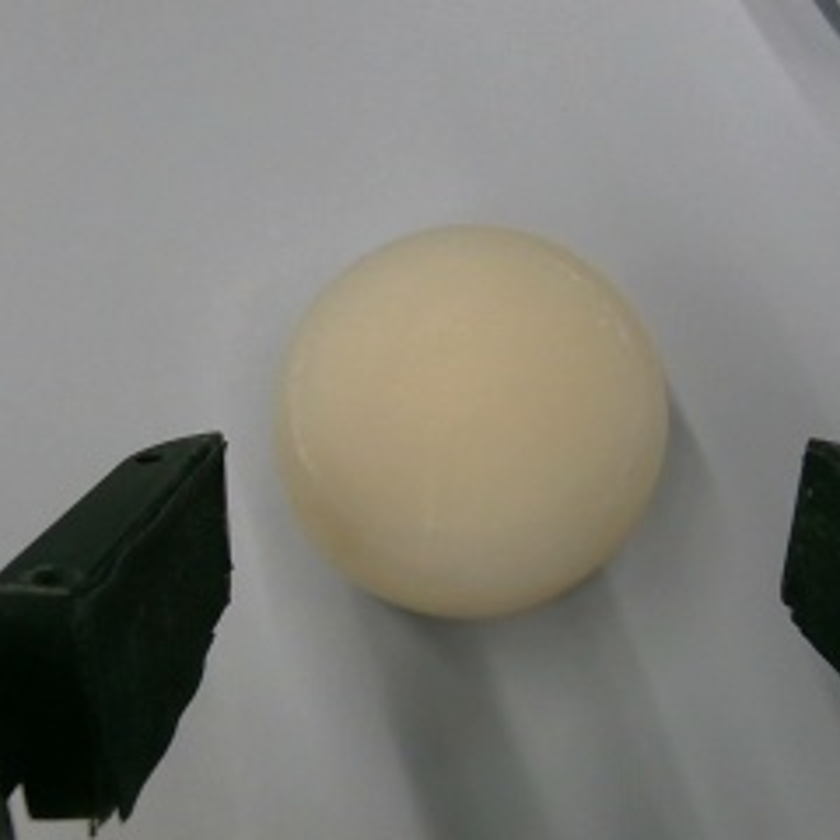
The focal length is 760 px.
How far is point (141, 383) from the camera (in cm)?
16.4
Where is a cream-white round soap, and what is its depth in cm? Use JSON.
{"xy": [474, 432], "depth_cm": 12.0}
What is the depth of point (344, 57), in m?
0.188
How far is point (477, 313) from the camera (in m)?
0.126
